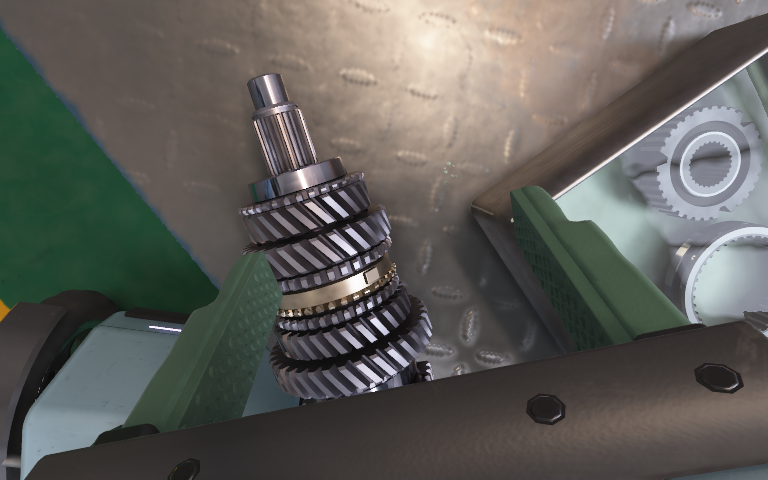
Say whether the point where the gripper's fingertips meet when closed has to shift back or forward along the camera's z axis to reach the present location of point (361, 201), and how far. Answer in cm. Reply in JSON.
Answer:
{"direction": "forward", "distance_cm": 5.9}

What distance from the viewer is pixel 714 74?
206 millimetres

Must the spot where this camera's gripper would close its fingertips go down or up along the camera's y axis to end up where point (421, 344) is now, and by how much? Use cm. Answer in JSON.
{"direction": "down", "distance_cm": 4.9}

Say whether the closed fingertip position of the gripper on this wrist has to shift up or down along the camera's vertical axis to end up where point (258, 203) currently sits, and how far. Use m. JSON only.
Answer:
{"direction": "up", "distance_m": 0.019}

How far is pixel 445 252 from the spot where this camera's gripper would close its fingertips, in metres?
0.14

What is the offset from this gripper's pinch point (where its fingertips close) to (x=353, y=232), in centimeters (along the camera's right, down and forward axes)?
(-1.6, -0.5, 4.5)

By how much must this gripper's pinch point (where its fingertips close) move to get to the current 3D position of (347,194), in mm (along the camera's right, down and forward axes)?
(-19, -24, 56)

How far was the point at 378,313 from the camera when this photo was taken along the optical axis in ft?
0.69

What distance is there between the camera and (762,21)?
0.23 metres

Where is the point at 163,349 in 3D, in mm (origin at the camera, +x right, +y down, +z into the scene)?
(-346, 172, 690)

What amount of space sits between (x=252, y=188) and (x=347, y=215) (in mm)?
48

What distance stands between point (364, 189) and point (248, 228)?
5.9cm

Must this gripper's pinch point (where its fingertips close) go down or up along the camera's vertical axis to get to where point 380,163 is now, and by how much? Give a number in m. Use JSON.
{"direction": "up", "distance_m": 0.049}

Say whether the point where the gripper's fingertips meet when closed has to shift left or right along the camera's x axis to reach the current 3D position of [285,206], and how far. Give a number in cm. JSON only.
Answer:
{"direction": "left", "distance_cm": 4.6}

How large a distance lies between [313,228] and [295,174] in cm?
2.6

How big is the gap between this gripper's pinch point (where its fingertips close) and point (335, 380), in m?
0.08

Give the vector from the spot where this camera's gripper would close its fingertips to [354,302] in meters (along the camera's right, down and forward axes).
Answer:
(-0.016, 0.028, 0.058)

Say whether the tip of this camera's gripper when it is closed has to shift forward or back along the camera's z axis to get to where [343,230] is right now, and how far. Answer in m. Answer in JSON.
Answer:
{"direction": "forward", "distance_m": 0.044}

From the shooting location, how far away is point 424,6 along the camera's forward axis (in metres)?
0.25

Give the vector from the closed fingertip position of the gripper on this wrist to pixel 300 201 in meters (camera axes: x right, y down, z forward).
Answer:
(-0.040, -0.019, 0.046)
